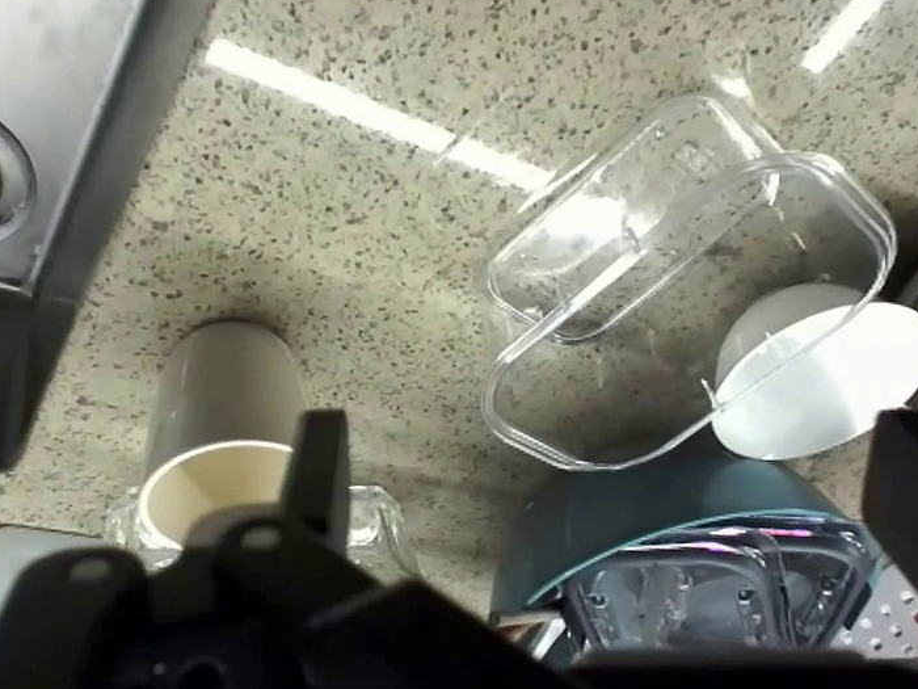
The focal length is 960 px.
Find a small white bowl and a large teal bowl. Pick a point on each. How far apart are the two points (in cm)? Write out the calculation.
Small white bowl: at (822, 383), depth ≈ 51.7 cm
Large teal bowl: at (585, 507), depth ≈ 57.8 cm
Gap across the image ≈ 14.0 cm
Depth gap = 57.8 - 51.7 = 6.1 cm
Total distance = √(gap across the image² + depth gap²) = √(14.0² + 6.1²) = 15.3 cm
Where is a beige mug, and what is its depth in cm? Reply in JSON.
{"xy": [224, 415], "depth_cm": 43.4}
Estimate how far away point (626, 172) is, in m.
0.472
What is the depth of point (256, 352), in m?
0.479
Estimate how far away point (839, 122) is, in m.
0.475
